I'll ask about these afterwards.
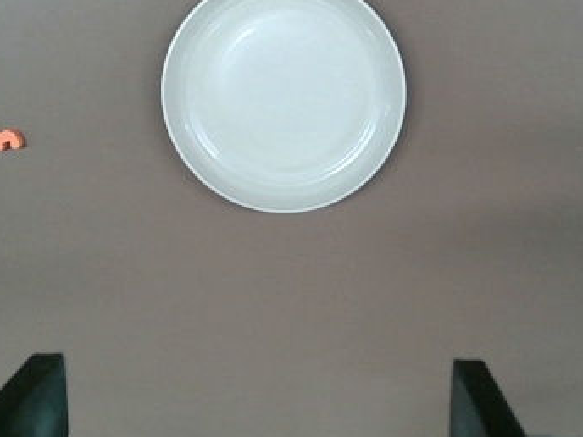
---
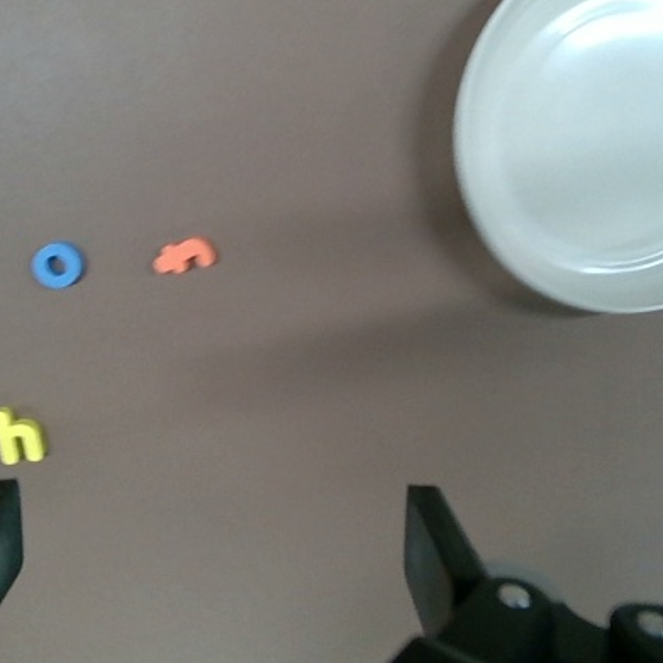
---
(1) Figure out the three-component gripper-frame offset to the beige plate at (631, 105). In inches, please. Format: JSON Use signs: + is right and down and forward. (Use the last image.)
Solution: {"right_in": 8.3, "down_in": -4.7, "forward_in": 7.8}
